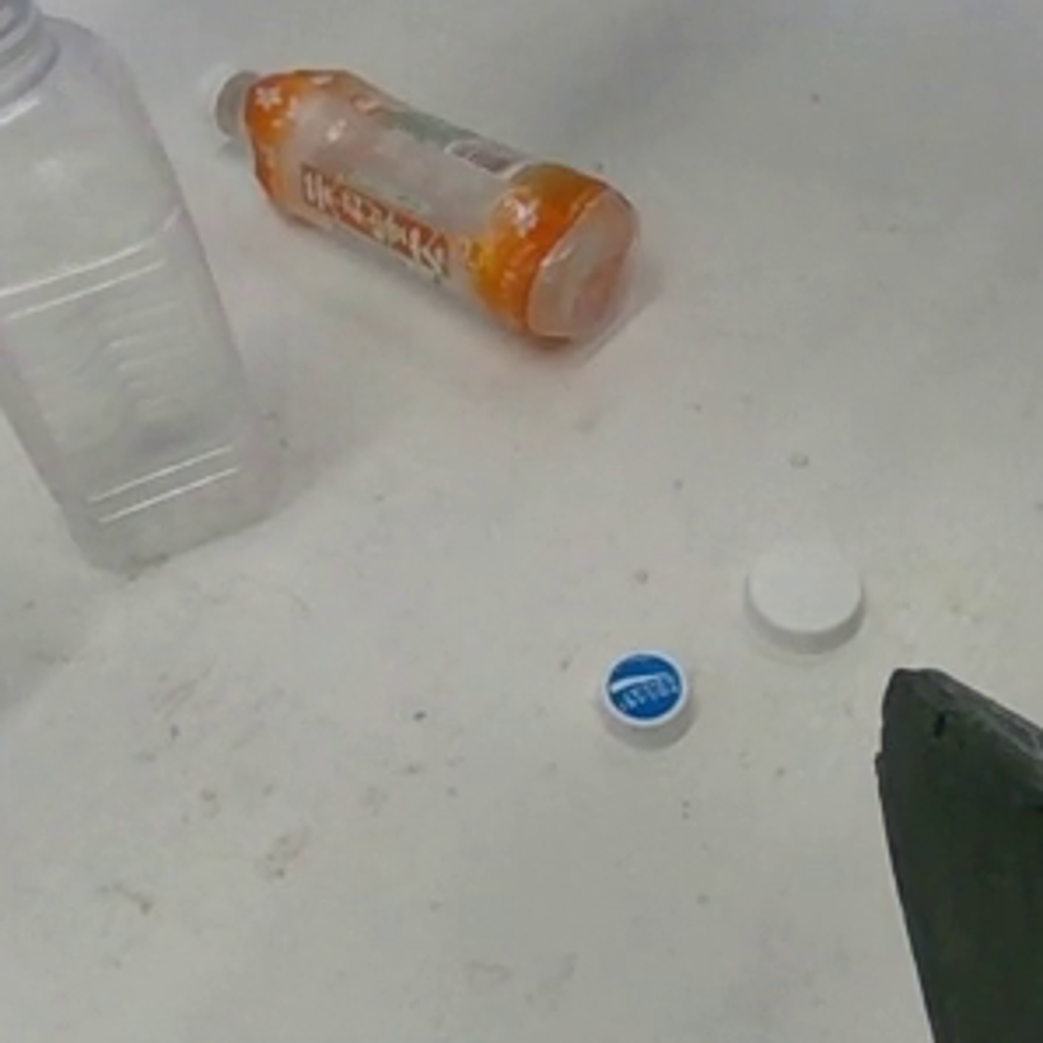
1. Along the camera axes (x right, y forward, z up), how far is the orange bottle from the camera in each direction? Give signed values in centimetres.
(0.5, 58.3, 11.6)
